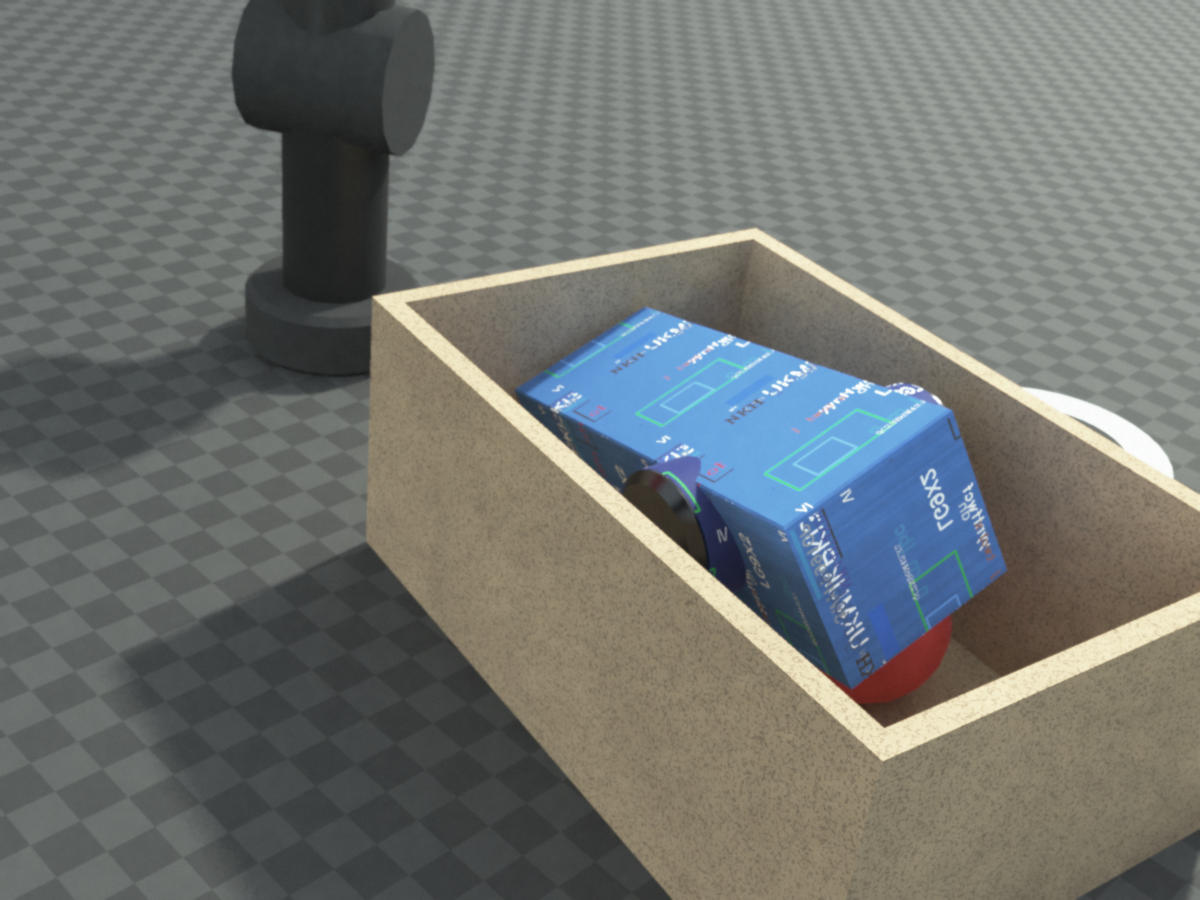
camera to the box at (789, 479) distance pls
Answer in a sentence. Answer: It's 490 millimeters away.
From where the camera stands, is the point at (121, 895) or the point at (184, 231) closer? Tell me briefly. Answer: Should be the point at (121, 895).
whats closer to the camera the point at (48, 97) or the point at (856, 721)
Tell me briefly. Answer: Looks like the point at (856, 721).
